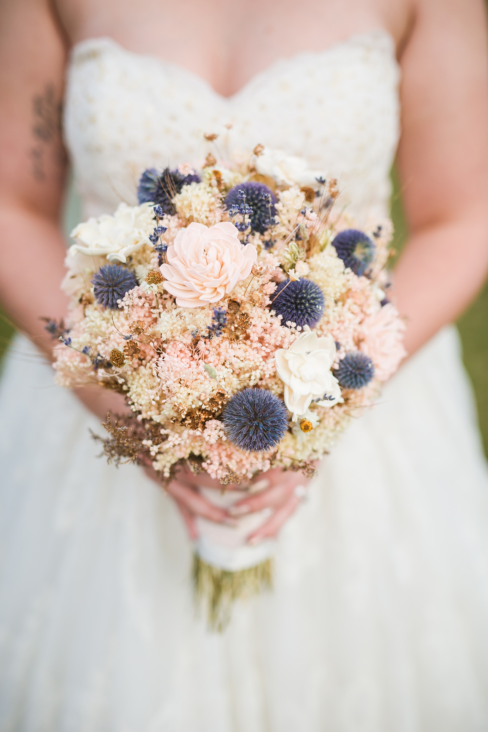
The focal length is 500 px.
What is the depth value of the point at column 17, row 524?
0.664m
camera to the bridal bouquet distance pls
0.343m
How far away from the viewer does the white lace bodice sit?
0.551m
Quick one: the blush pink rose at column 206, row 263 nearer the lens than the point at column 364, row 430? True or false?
true
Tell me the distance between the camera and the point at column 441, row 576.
0.615m
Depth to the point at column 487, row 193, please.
0.617m
